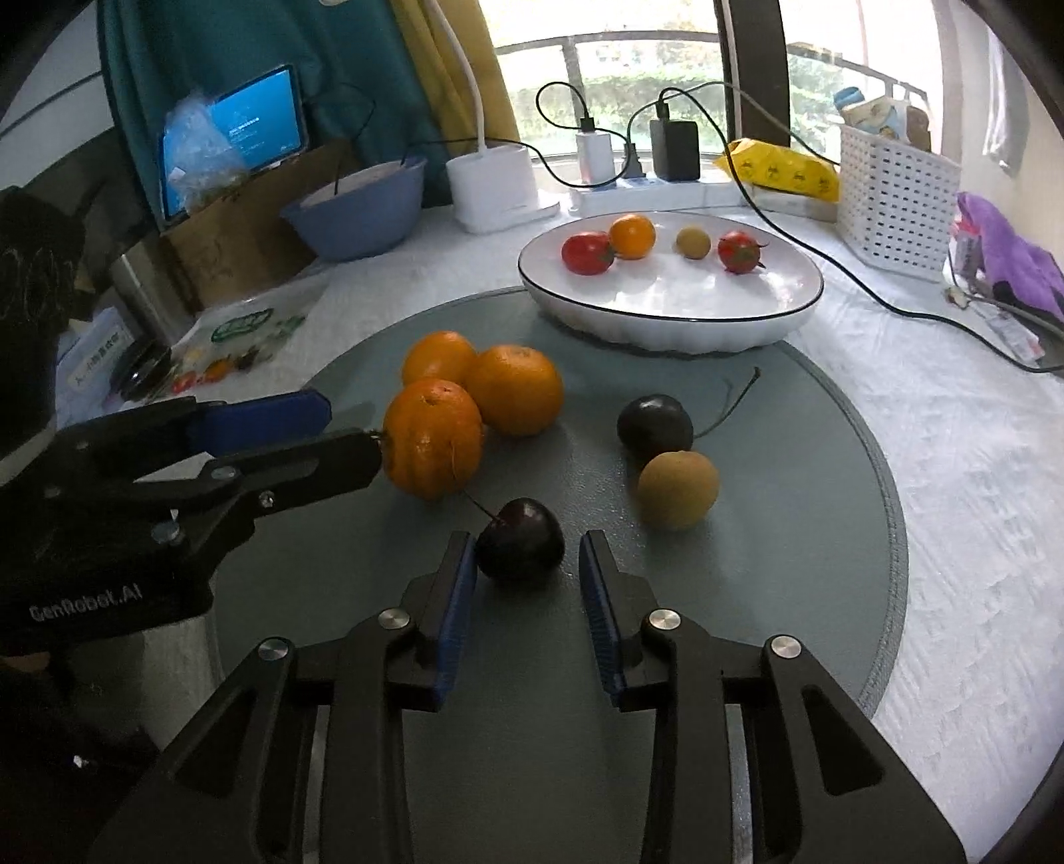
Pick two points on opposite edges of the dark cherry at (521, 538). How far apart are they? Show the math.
True span ≈ 2.5 cm
Opposite edges: (477, 540), (564, 538)
Apparent span = √((564 − 477)² + (540 − 538)²) = 87 px
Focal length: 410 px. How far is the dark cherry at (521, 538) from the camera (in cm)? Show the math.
Distance = focal length × true span ÷ apparent span = 410 × 2.5 ÷ 87 = 11.8 cm
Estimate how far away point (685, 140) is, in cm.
29.6
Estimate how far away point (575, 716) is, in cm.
9.4
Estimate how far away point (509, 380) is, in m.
0.15
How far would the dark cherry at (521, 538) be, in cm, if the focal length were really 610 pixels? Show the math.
Distance = focal length × true span ÷ apparent span = 610 × 2.5 ÷ 87 = 17.5 cm
